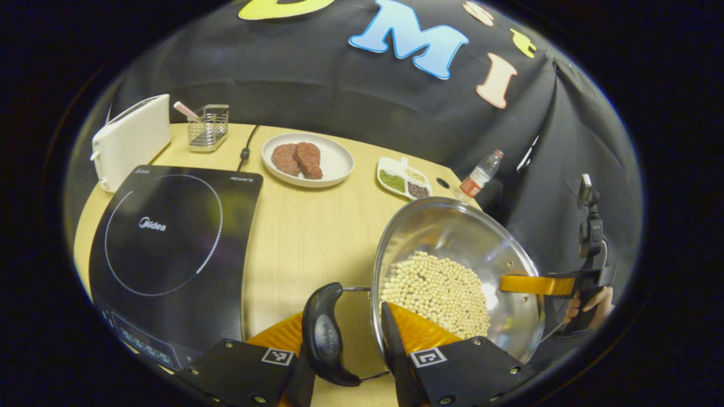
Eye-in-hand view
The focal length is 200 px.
Can you tell if point (x=442, y=240) is closer to the camera than point (x=365, y=109)? Return a boolean. Answer: true
Please report the distance between the lens and the steel pot at (x=452, y=232). Use m. Roughly is fine. Leave out the unit. Answer: 0.26
How far is the steel pot at (x=452, y=232) to point (x=442, y=240) (m)? Roughly is fine. Leave out the unit. Answer: 0.02
Let me know the depth of point (x=423, y=163). Use m. Roughly is fine. Leave out the unit. Answer: 0.74
what is distance between point (x=423, y=303) and point (x=383, y=177)
Use m. Roughly is fine. Leave out the unit. Answer: 0.37
